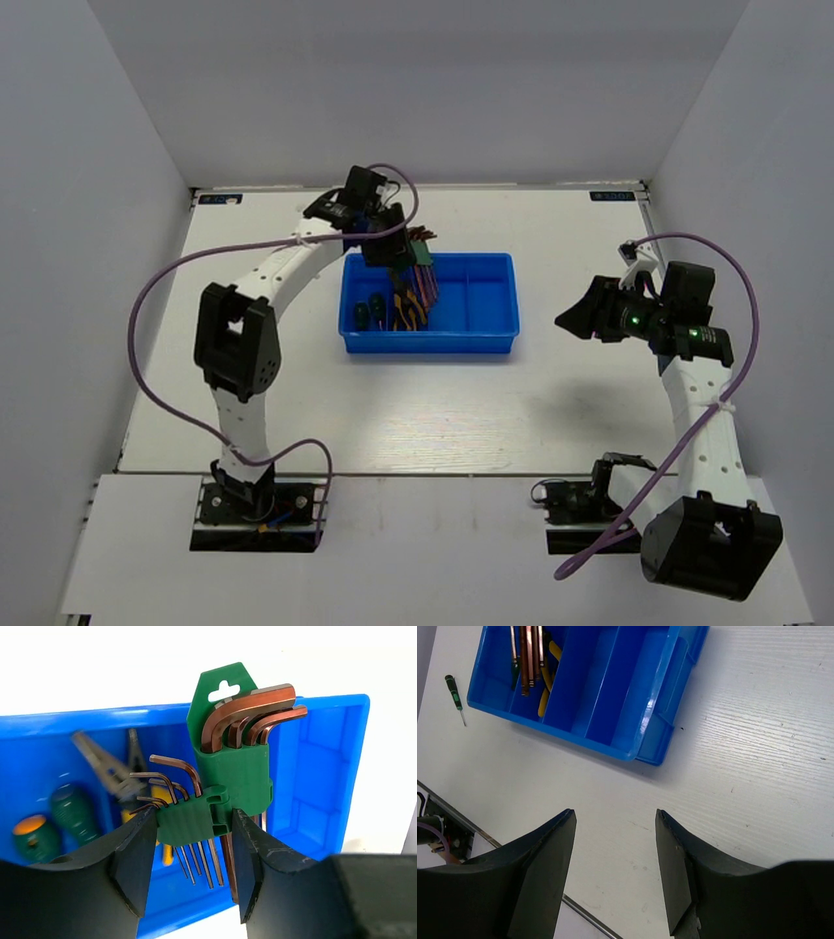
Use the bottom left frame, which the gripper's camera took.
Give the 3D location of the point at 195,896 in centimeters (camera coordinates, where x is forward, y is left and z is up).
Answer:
(26.3, 0.8, -11.5)

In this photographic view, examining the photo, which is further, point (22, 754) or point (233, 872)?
point (22, 754)

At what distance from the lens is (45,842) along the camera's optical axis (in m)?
0.211

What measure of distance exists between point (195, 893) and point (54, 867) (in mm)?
228

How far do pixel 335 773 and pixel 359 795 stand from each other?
0.652 feet

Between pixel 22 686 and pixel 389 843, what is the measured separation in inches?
26.78

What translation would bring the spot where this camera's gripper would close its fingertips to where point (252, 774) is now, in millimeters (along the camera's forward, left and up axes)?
(1, -34, 23)

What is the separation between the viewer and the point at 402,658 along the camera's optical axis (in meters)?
0.371

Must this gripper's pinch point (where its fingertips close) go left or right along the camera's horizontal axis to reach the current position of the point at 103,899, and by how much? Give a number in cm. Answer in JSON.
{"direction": "left", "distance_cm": 2.2}

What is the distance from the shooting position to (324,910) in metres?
0.040

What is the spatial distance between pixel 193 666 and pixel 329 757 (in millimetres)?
182

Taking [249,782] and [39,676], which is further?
[39,676]

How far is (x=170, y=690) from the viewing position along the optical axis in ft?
0.798

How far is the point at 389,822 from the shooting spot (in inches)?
20.43

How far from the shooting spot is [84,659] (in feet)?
0.676

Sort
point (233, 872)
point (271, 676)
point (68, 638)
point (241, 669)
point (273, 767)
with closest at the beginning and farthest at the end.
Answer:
point (241, 669)
point (233, 872)
point (68, 638)
point (271, 676)
point (273, 767)

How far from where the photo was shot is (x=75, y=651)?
20.2cm

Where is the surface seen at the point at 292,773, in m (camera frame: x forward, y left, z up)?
(0.345, -0.120, 0.015)

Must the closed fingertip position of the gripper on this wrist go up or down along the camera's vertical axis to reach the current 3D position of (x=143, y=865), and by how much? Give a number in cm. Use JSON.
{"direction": "down", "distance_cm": 1.8}

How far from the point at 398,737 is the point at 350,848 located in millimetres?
217

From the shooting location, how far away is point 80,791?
0.217m

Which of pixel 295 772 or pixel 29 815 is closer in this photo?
pixel 29 815

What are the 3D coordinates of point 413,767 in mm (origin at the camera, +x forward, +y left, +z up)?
(487, -404, 34)

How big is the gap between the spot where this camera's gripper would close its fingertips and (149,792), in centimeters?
7.6

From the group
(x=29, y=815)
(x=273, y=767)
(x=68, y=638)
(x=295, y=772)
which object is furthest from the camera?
(x=295, y=772)

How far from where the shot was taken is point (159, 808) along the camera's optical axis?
15.5 centimetres

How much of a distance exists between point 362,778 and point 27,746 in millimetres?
470
